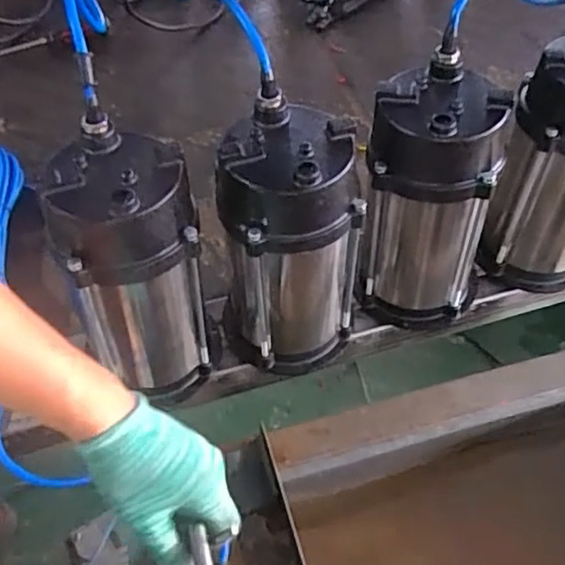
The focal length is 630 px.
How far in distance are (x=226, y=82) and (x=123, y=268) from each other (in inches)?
23.39

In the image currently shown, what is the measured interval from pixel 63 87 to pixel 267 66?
588 millimetres

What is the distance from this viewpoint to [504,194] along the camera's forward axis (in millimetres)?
701

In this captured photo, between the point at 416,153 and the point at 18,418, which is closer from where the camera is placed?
the point at 416,153

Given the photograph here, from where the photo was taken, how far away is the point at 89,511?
134.5 cm

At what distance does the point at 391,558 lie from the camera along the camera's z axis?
0.69 metres

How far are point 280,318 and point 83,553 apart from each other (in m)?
0.74

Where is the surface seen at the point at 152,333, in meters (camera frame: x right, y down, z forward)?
(-0.121, 0.047, 0.586)

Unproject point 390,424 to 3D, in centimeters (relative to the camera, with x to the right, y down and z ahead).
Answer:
(10.7, 14.1, 62.5)

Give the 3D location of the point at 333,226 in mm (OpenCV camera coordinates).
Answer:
(42, -46, 517)

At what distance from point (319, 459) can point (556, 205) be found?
13.96 inches

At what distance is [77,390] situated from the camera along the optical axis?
43.5cm

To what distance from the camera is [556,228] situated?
672 mm

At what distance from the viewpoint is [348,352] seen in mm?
709

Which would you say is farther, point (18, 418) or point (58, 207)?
point (18, 418)

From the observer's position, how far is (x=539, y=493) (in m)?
0.72

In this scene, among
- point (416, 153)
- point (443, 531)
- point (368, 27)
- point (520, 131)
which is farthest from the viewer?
point (368, 27)

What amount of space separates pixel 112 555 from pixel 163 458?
0.82 metres

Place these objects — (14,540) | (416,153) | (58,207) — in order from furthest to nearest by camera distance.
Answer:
(14,540) → (416,153) → (58,207)

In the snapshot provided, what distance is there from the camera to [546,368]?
66.0cm

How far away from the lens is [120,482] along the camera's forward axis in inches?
17.39

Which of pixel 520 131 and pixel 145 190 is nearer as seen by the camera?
pixel 145 190

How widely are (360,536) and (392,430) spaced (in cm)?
15.2
